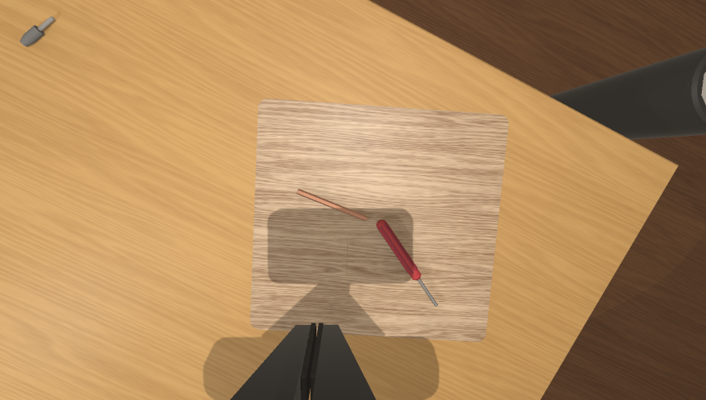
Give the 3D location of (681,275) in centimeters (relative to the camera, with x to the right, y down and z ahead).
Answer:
(117.2, 26.9, 136.2)

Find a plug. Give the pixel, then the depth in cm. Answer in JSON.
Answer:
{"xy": [35, 32], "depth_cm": 36.8}

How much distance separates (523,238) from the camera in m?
0.404

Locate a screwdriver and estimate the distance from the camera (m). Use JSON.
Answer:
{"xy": [402, 254], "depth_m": 0.393}

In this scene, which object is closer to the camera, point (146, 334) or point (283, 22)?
point (283, 22)

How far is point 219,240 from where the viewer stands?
0.401m

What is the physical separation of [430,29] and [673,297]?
1.280 m

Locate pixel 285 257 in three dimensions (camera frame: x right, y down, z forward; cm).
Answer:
(-7.2, 6.1, 40.4)

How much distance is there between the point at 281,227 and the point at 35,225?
25.6 centimetres

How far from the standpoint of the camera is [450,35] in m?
1.265

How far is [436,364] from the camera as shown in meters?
0.419

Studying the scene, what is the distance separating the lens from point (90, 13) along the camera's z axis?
1.232 ft

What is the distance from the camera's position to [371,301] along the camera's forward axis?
16.13 inches

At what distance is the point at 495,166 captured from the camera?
15.56 inches

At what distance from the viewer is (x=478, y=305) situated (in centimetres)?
41.1

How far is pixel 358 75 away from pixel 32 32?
31.7cm

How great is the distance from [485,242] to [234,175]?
10.73 inches
